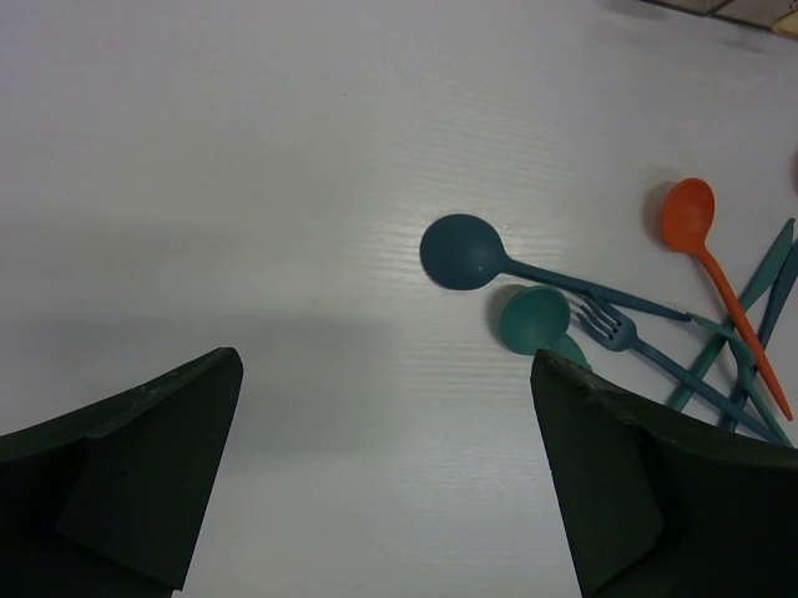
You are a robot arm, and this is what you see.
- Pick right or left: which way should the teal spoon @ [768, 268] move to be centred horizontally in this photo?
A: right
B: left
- B: left
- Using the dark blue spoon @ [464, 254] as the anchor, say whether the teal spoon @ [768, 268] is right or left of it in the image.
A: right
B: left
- A: right
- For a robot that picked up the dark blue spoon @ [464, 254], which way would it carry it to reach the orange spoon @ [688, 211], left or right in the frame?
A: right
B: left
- A: right
